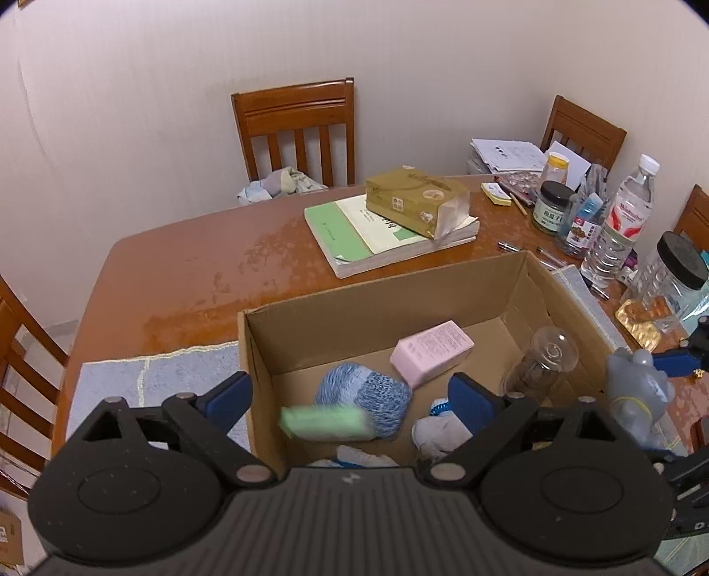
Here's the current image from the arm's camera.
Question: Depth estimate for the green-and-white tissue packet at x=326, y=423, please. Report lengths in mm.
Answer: 246 mm

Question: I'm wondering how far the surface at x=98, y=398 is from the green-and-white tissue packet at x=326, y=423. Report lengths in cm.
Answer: 29.5 cm

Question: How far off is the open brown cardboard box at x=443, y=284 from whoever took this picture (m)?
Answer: 0.302 m

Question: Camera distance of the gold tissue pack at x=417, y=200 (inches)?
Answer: 16.6 in

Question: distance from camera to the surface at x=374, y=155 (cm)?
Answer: 112.9 cm

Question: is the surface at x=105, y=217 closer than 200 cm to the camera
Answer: yes

